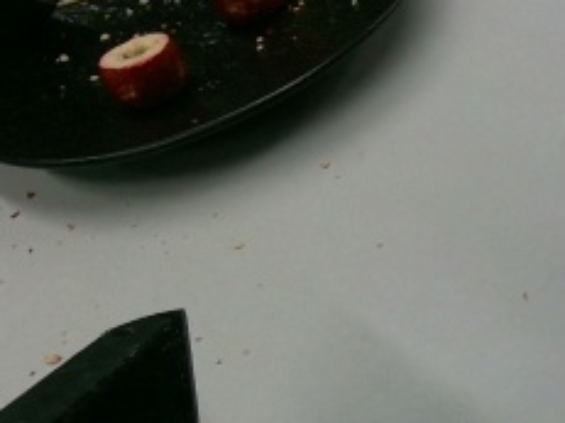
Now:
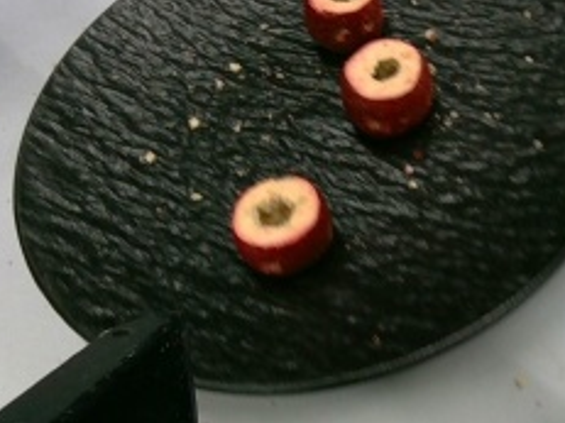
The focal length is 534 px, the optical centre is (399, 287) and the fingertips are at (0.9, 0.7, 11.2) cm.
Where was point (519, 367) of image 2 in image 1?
[330, 151]
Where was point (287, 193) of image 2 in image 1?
[147, 41]
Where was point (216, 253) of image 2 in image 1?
[88, 93]
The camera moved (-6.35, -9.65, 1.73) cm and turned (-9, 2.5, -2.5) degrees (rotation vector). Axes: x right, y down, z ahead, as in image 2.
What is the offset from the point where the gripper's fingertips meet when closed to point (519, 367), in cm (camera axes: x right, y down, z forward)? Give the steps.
In image 1: (330, 151)
Lens distortion: small
With the camera's turn undone = (330, 151) rotated by (9, -2.5, 2.5) degrees = (310, 52)
Shift in y = 52 - 367 = -315 px
Pixels from centre = 52 - 287 = -235 px
Depth = (focal length * move down - pixels from centre * move ahead) / shift = (534 * (-9.65) - (-235) * 1.73) / (-315) = (-5153.1 - (-406.55)) / (-315) = -4746.55 / (-315) = 15.1 cm
Right of the camera = (x - centre x) * depth / focal length = (519 - 399) * 15.1 / 534 = 3.4 cm
Down from the camera = (y - centre y) * depth / focal length = (367 - 287) * 15.1 / 534 = 2.3 cm
From the fingertips = (right, down, depth) - fingertips = (3.4, 2.3, 15.1) - (0.9, 0.7, 11.2) = (2.5, 1.6, 3.9) cm
Between the fingers? no
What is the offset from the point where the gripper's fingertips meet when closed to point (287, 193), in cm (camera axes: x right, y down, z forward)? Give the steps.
In image 1: (147, 41)
Lens distortion: small
With the camera's turn undone = (147, 41) rotated by (9, -2.5, 2.5) degrees = (106, -90)
Shift in y = -90 - 193 = -283 px
Pixels from centre = -90 - 287 = -377 px
Depth = (focal length * move down - pixels from centre * move ahead) / shift = (534 * (-9.65) - (-377) * 1.73) / (-283) = (-5153.1 - (-652.21)) / (-283) = -4500.89 / (-283) = 15.9 cm
Right of the camera = (x - centre x) * depth / focal length = (287 - 399) * 15.9 / 534 = -3.3 cm
Down from the camera = (y - centre y) * depth / focal length = (193 - 287) * 15.9 / 534 = -2.8 cm
From the fingertips = (right, down, depth) - fingertips = (-3.3, -2.8, 15.9) - (0.9, 0.7, 11.2) = (-4.2, -3.5, 4.7) cm
Between the fingers? no
